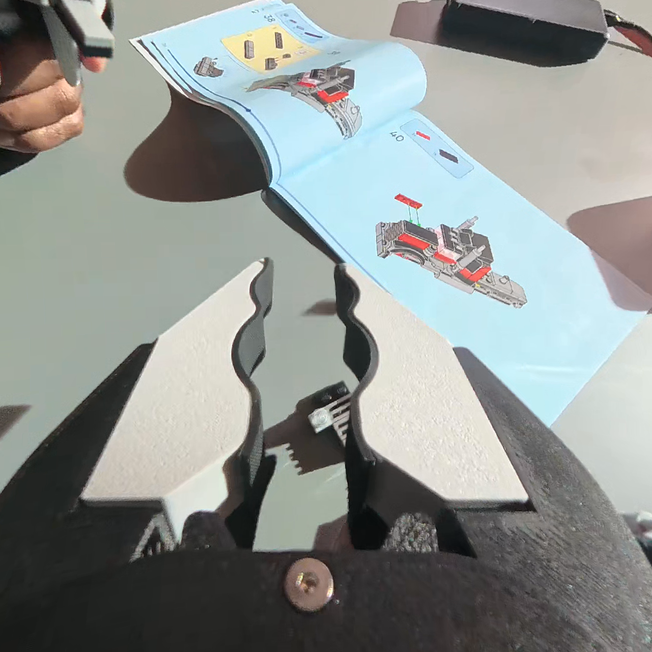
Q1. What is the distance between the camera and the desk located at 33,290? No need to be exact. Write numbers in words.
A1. twenty centimetres

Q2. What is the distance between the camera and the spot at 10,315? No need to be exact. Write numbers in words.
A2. nineteen centimetres

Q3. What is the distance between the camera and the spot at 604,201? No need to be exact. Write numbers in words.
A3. twenty-seven centimetres

